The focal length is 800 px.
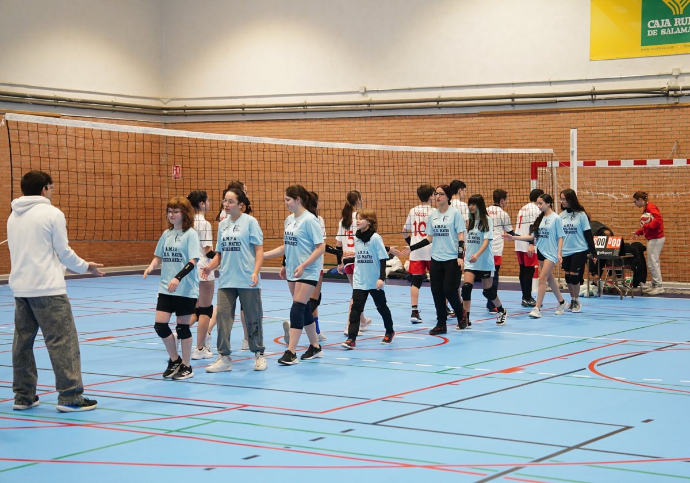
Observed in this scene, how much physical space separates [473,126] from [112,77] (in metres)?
9.62

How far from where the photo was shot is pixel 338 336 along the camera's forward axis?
417 inches

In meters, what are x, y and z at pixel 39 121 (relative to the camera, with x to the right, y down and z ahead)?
(-3.56, -1.40, 9.27)

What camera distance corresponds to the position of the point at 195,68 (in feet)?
72.2

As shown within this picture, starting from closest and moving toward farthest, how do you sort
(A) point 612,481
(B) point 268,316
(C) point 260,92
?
(A) point 612,481 → (B) point 268,316 → (C) point 260,92

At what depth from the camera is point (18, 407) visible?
21.3ft

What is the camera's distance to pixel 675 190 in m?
16.6

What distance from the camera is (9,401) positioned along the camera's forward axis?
6.81 m

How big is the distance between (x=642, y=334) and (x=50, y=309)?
24.7 feet

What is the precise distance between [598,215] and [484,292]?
6.24 meters

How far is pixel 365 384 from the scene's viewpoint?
7.45 metres

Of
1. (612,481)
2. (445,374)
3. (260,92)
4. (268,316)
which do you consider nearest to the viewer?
(612,481)

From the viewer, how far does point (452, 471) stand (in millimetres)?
4848

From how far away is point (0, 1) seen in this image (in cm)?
1866

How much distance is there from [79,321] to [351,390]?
6445 millimetres

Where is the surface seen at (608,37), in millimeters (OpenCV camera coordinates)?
(5649, -4377, 17109)

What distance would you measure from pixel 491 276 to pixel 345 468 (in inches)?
293

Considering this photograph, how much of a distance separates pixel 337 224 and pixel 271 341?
10056mm

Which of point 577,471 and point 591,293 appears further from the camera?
point 591,293

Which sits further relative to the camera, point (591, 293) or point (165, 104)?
point (165, 104)

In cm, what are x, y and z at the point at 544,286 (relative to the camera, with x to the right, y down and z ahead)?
(306, 69, 1224)

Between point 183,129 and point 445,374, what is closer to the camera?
point 445,374

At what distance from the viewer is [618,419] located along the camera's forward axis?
6125 mm
